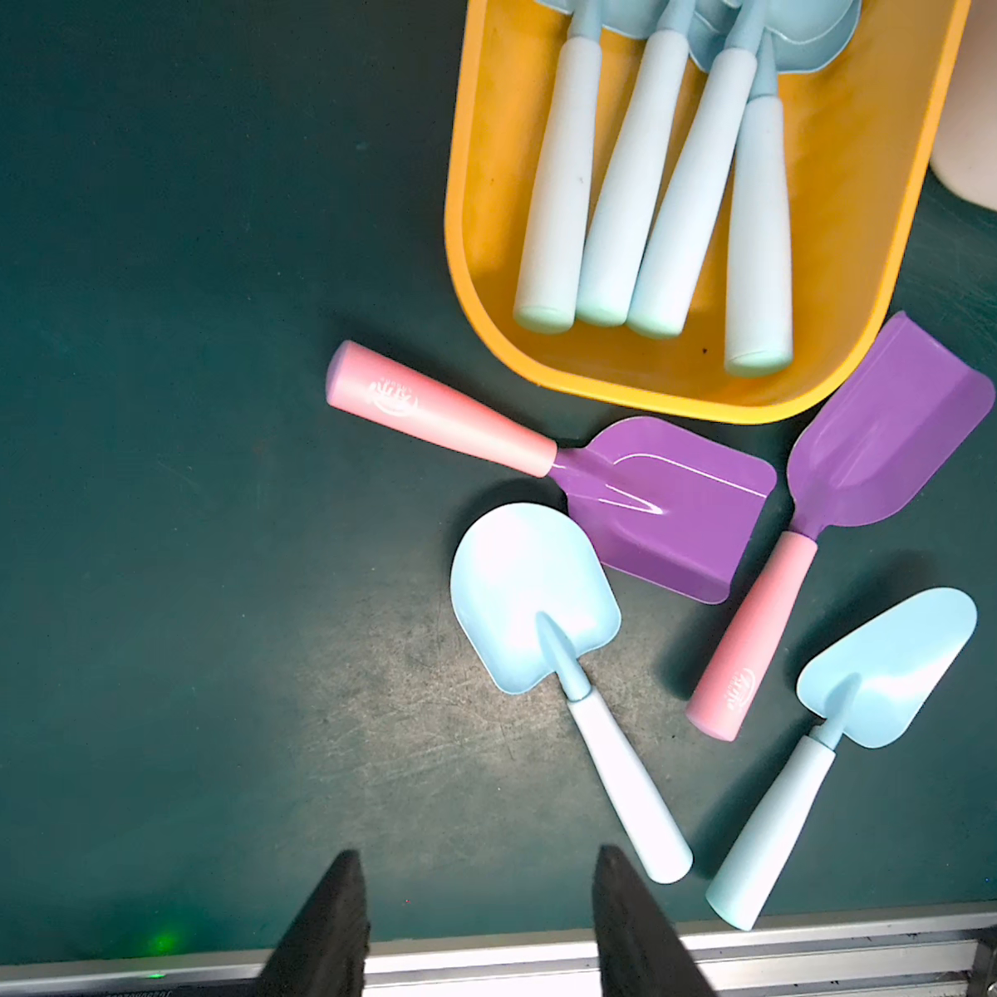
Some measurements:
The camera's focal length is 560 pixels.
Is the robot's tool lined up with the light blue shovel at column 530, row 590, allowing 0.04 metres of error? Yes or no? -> No.
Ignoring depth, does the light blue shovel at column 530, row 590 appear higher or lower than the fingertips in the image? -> Higher.
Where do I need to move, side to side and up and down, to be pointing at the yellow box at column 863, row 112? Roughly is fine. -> 0.15 metres to the right, then 0.12 metres up.
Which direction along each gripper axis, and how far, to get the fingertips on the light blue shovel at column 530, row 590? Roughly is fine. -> 0.02 metres to the right, then 0.06 metres down, then 0.17 metres forward.
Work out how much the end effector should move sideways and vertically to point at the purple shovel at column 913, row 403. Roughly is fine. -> 0.21 metres to the right, then 0.02 metres up.
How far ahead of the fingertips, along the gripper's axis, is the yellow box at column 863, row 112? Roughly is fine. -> 0.20 metres.
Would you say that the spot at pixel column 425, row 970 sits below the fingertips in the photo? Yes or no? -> Yes.
